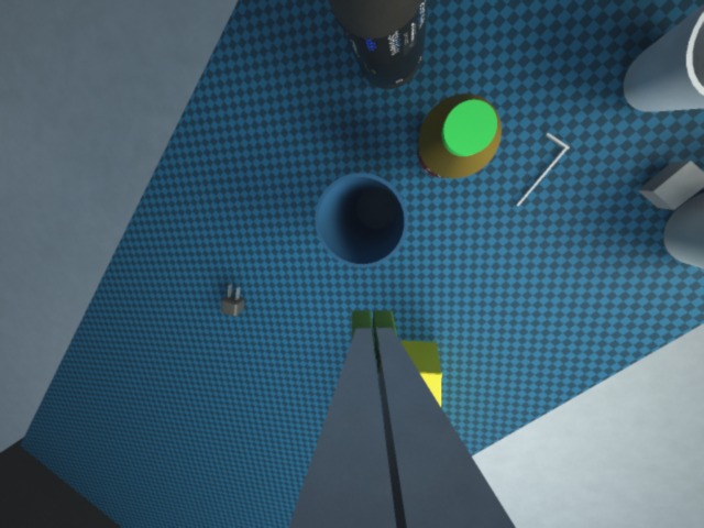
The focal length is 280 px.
[request] Along the viewing direction, how far away is the block at <673, 185>? Tell me briefly.
[reply] Roughly 0.254 m from the viewpoint.
[request] Could you estimate how much farther the point at <88, 142> is from the camera than the bottle at <459, 136>? Tell me briefly.
[reply] It's 1.042 m deeper.
[request] When you look at this picture and think about how far things are from the camera, which would you say is nearer, the charger at <232, 303> or the cup at <361, 220>? Tell me briefly.
[reply] Closer: the cup
[request] Which is nearer to us in this shot, the point at <43, 321> or the hex key at <548, 168>? Tell me briefly.
[reply] The hex key at <548, 168>, I think.
